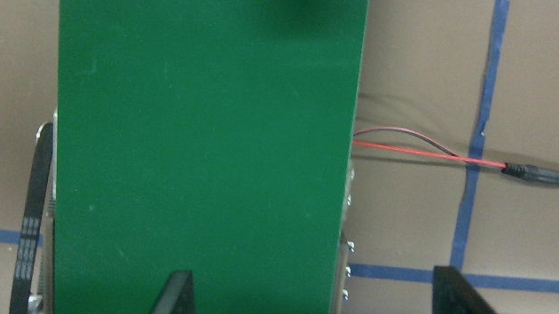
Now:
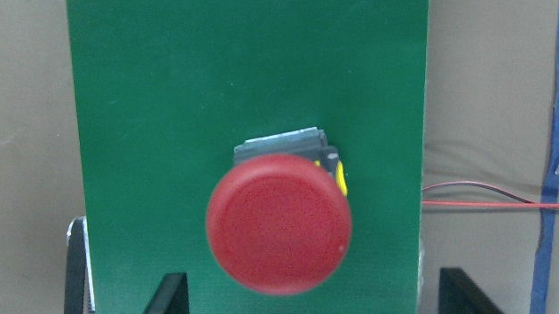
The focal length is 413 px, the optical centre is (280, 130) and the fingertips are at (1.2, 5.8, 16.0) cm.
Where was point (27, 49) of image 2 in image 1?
out of view
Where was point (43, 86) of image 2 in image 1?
[28, 3]
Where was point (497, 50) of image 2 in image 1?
[440, 17]
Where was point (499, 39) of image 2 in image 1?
[442, 7]
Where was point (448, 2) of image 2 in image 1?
out of view
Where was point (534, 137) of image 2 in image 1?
[466, 101]
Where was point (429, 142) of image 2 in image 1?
[374, 95]
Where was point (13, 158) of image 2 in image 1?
out of view
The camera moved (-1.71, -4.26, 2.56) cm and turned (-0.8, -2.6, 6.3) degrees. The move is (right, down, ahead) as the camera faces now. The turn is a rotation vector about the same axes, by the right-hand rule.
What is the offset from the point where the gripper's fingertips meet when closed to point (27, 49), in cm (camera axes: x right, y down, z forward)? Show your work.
In image 1: out of view, so can't triangulate
Depth by eye ≈ 24.8 cm
Right of the camera = (x − centre x) × depth / focal length = (27 − 280) × 24.8 / 413 = -15.2 cm
Down from the camera = (y − centre y) × depth / focal length = (49 − 130) × 24.8 / 413 = -4.9 cm
From the fingertips = (right, down, depth) − fingertips = (-15.2, -4.9, 24.8) − (1.2, 5.8, 16.0) = (-16.4, -10.7, 8.8) cm
If I closed now, would that point be between the fingertips? no
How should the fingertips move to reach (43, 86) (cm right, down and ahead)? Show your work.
In image 1: (28, 3)
Lens distortion: small
With the camera's turn undone = (28, 3) rotated by (0.8, 2.6, -6.3) degrees = (40, 27)
Shift in y = 27 − 86 = -59 px
Pixels from centre = 27 − 130 = -103 px
Depth = (focal length × move down − pixels from centre × move ahead) / shift = (413 × (-4.26) − (-103) × 2.56) / (-59) = (-1759.38 − (-263.68)) / (-59) = -1495.7 / (-59) = 25.4 cm
Right of the camera = (x − centre x) × depth / focal length = (43 − 280) × 25.4 / 413 = -14.6 cm
Down from the camera = (y − centre y) × depth / focal length = (86 − 130) × 25.4 / 413 = -2.7 cm
From the fingertips = (right, down, depth) − fingertips = (-14.6, -2.7, 25.4) − (1.2, 5.8, 16.0) = (-15.8, -8.5, 9.4) cm
If I closed now, would that point be between the fingertips? no
